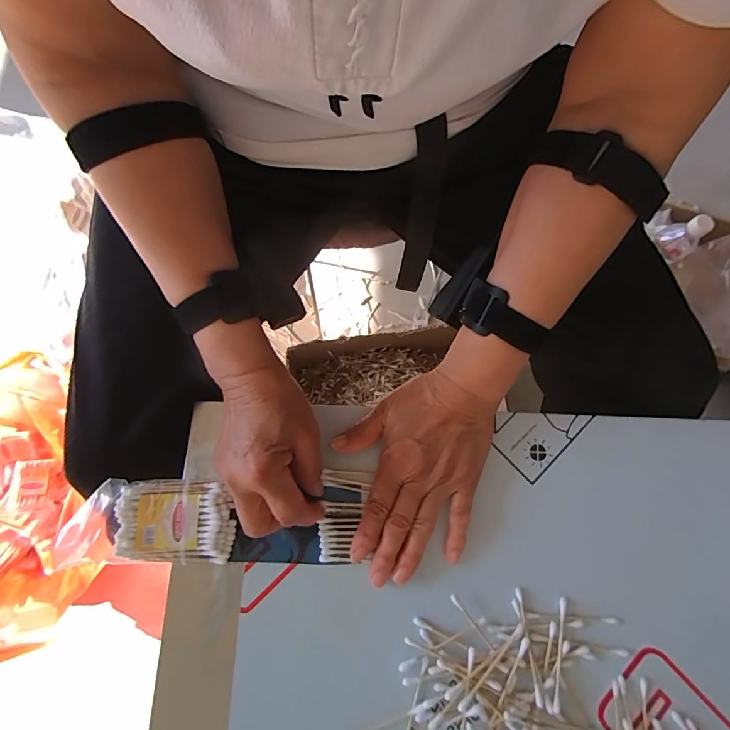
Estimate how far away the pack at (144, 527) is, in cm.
31.3
